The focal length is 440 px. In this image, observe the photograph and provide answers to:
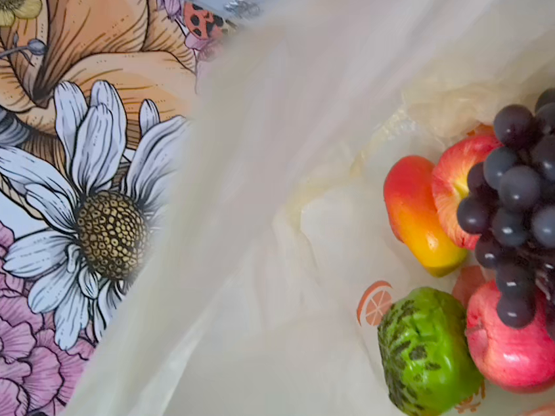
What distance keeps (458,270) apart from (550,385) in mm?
109

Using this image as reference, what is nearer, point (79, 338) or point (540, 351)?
point (540, 351)

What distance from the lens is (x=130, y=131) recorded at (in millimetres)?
621

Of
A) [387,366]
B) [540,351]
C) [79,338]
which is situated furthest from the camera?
[79,338]

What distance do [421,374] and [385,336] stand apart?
0.035 meters

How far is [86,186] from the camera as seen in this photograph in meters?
0.603

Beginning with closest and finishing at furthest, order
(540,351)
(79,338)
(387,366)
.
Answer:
(540,351) < (387,366) < (79,338)

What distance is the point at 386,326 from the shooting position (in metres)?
0.262

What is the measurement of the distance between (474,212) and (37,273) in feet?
1.744

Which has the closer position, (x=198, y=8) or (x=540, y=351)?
(x=540, y=351)

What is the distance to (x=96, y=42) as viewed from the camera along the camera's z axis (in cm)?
59.8

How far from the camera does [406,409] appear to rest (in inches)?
9.84

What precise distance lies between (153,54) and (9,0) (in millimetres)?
134

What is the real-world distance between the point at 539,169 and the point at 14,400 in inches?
24.26

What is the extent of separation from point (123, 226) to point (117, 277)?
6.1cm

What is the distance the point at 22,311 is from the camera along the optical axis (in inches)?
23.03

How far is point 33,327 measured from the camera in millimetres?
590

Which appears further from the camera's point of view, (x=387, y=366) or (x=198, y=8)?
(x=198, y=8)

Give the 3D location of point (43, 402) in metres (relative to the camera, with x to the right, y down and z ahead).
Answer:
(-0.261, 0.217, 0.599)

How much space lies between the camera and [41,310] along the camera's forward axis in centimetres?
59.3

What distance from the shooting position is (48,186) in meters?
0.587

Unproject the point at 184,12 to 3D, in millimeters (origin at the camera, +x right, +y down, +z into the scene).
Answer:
(-105, -231, 639)

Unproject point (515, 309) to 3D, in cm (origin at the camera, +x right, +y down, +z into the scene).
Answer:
(11.0, 4.4, 18.3)
